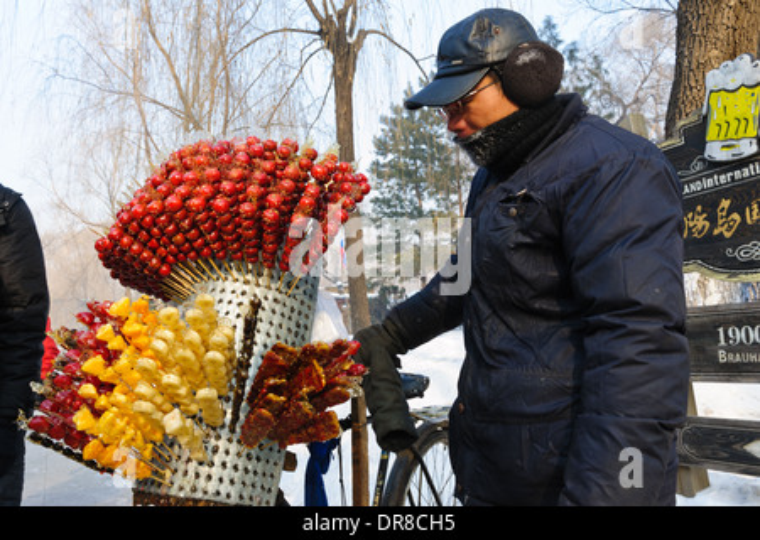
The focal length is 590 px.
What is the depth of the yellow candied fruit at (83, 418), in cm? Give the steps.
Endpoints: (86, 407), (87, 433)
True size ≈ 5.5 cm
Size in pixels = sqrt((87 - 86)^2 + (433 - 407)^2) = 26 px
Depth = focal length * true size / size in pixels = 590 * 5.5 / 26 = 124.8 cm
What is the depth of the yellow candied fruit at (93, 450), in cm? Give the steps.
Endpoints: (83, 449), (104, 449)
True size ≈ 4.5 cm
Size in pixels = 104 - 83 = 21 px
Depth = focal length * true size / size in pixels = 590 * 4.5 / 21 = 126.4 cm
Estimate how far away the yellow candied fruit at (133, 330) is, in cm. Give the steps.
Endpoints: (121, 327), (146, 332)
True size ≈ 5.5 cm
Size in pixels = sqrt((146 - 121)^2 + (332 - 327)^2) = 25 px
Depth = focal length * true size / size in pixels = 590 * 5.5 / 25 = 129.8 cm
